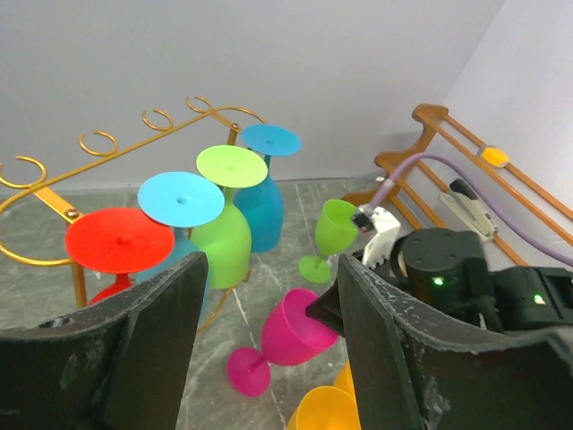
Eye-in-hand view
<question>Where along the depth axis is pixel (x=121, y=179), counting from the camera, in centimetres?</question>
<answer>77.6 centimetres</answer>
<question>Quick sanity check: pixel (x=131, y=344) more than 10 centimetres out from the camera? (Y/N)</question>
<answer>N</answer>
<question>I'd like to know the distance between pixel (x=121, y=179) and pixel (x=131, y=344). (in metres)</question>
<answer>0.775 metres</answer>
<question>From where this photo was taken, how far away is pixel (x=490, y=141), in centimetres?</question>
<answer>86.4 centimetres</answer>
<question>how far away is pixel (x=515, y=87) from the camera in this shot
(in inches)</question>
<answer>31.6 inches</answer>
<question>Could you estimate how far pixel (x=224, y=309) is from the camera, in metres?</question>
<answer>0.627 metres</answer>
